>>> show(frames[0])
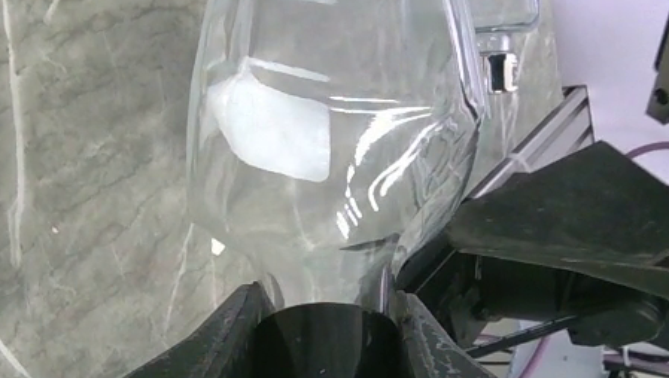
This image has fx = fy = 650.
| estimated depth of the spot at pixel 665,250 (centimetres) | 19.2 |
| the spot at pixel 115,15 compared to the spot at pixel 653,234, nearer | spot at pixel 653,234 |
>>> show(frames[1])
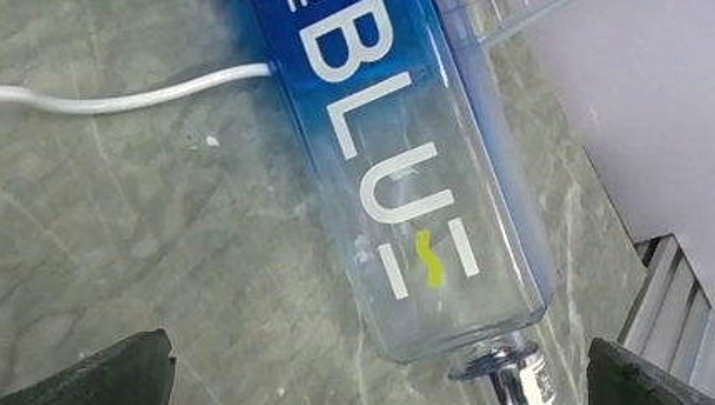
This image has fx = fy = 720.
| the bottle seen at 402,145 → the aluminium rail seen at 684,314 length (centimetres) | 35.2 |
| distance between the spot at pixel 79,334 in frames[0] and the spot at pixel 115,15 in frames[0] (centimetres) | 10.9 |
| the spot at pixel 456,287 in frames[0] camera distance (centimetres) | 40.0 |
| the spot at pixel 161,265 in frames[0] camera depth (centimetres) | 24.0 |
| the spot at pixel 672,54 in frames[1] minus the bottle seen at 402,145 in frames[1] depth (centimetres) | 23.0 |
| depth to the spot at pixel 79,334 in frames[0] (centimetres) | 21.4 |
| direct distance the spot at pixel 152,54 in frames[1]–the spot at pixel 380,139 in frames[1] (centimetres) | 8.1 |
